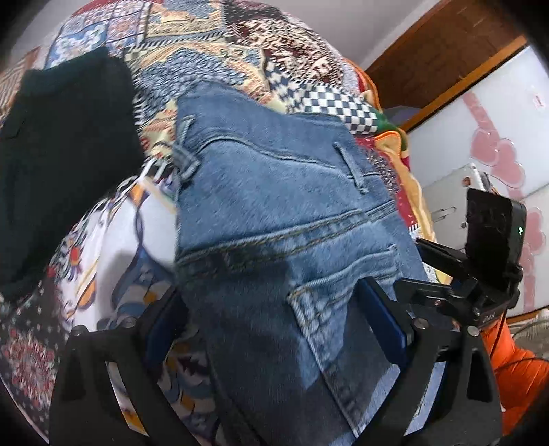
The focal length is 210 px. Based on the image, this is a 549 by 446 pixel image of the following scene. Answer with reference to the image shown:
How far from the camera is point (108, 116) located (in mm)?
99

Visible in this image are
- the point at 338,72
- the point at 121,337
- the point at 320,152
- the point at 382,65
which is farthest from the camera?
the point at 382,65

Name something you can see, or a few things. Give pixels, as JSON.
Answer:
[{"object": "dark garment", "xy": [65, 137]}, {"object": "jeans", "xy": [274, 220]}]

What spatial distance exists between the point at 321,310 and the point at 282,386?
0.130ft

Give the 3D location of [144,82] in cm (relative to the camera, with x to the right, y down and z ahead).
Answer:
(-13.3, -14.1, 14.8)

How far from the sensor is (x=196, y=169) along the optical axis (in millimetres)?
86

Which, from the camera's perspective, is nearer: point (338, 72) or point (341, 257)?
point (341, 257)

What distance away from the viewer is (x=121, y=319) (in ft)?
0.274

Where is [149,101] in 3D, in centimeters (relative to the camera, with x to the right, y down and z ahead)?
(-11.2, -10.6, 13.9)

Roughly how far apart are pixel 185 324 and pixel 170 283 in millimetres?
27

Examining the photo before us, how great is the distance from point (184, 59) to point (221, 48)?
0.060 meters

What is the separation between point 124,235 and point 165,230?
0.086ft

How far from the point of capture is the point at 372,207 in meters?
0.156

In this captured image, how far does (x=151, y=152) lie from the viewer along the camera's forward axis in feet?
0.373

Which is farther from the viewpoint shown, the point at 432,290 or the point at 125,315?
the point at 432,290

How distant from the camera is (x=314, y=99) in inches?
12.55

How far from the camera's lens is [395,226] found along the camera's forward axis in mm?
163

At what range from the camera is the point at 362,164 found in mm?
173
